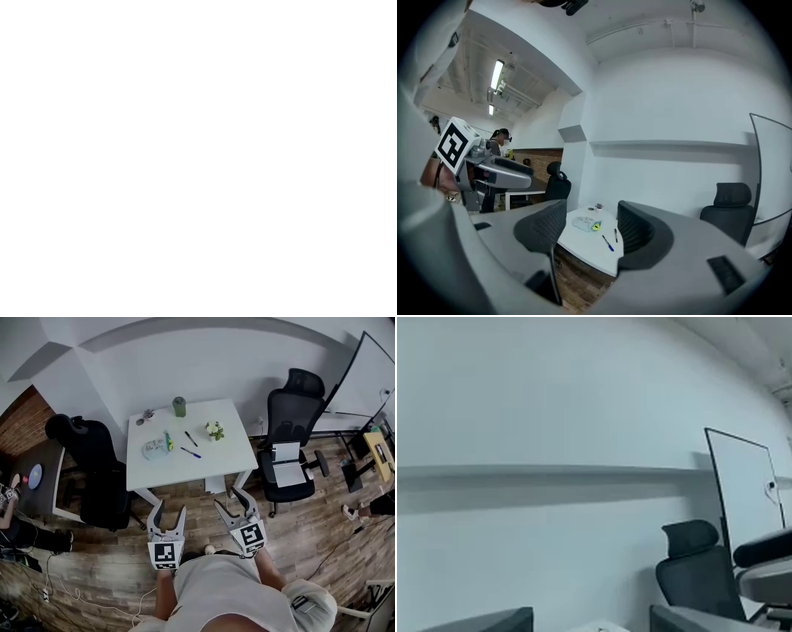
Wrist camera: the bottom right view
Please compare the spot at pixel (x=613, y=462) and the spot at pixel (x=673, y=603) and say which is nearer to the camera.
The spot at pixel (x=673, y=603).
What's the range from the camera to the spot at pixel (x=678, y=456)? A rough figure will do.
54 inches.
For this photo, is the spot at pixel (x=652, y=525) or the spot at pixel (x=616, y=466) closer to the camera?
The spot at pixel (x=616, y=466).
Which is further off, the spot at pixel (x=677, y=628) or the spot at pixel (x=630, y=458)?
The spot at pixel (x=630, y=458).
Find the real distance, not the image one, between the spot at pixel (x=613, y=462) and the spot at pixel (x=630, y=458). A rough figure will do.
4 inches.
